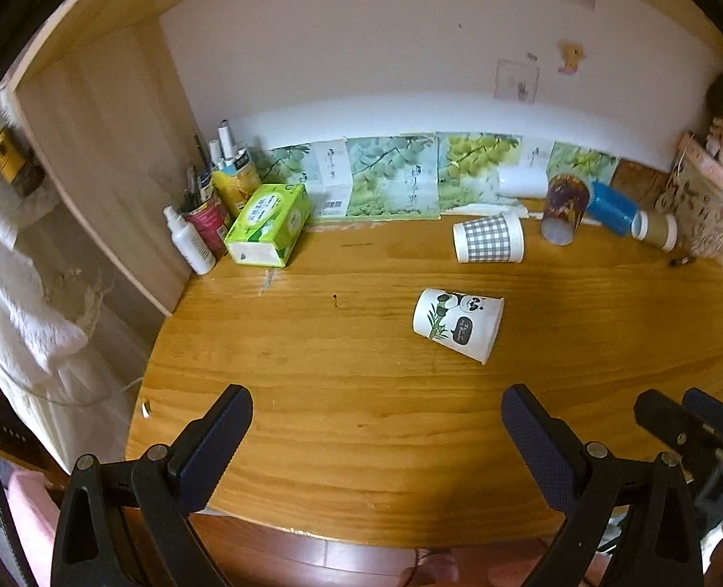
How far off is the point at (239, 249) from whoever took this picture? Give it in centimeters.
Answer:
42.4 cm.
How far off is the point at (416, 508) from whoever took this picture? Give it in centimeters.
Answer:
23.5 cm.
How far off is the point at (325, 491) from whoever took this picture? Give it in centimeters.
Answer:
25.6 cm.
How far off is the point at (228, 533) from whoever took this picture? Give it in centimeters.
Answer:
79.0 cm.
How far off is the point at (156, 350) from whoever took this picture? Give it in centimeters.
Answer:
39.1 cm.
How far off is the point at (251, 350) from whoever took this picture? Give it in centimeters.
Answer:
36.8 cm.
